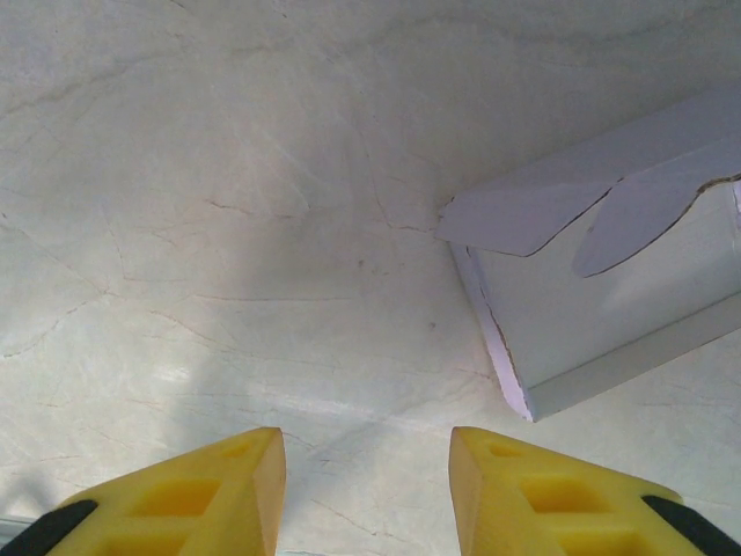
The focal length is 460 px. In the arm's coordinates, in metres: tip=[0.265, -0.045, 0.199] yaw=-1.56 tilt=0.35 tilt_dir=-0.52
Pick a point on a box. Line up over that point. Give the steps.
Box: pixel (654, 271)
Spot straight below the gripper: (309, 292)
Error right in the picture ≈ 0.231 m
Error up in the picture ≈ 0.006 m
Picture right, in the arm's axes = (cos(yaw), sin(yaw)) = (cos(-1.56), sin(-1.56)) = (0.011, -1.000)
Picture up, in the arm's axes = (-sin(yaw), cos(yaw)) = (1.000, 0.011)
Move = error right × picture right + error up × picture up = 0.231 × (0.011, -1.000) + 0.006 × (1.000, 0.011) = (0.009, -0.231) m
New position = tip + move = (0.265, -0.045) + (0.009, -0.231) = (0.274, -0.276) m
Length of the move = √(0.009² + (-0.231)²) = 0.231 m
Lined up before moving (within 0.02 m)? 0.231 ≥ 0.02, so no
